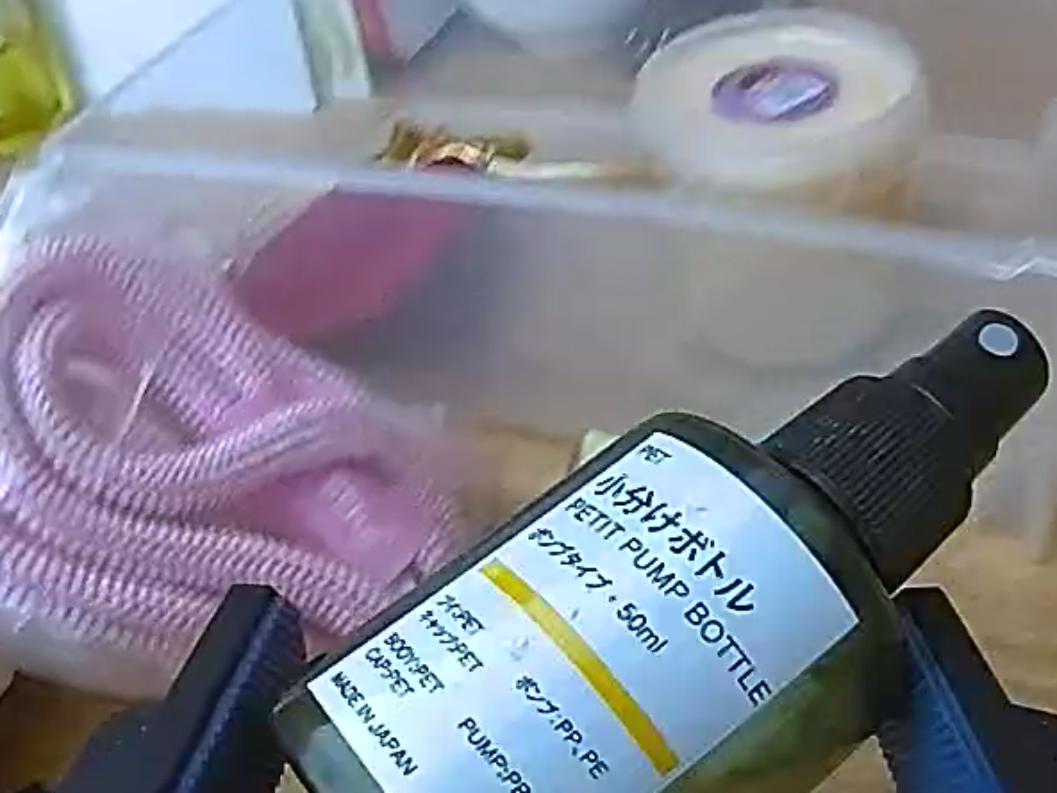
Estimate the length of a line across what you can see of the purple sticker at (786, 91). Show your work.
Physical size: about 2.9 cm
Edges: (713, 91), (838, 91)
Size in pixels = 838 - 713 = 125 px
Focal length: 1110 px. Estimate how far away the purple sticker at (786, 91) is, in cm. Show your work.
Distance = focal length * physical size / size in pixels = 1110 * 2.9 / 125 = 25.8 cm
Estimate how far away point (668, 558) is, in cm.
9.7
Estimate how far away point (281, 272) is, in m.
0.264
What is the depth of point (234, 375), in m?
0.195
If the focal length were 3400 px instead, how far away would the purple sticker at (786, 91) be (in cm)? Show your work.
Distance = focal length * physical size / size in pixels = 3400 * 2.9 / 125 = 78.9 cm
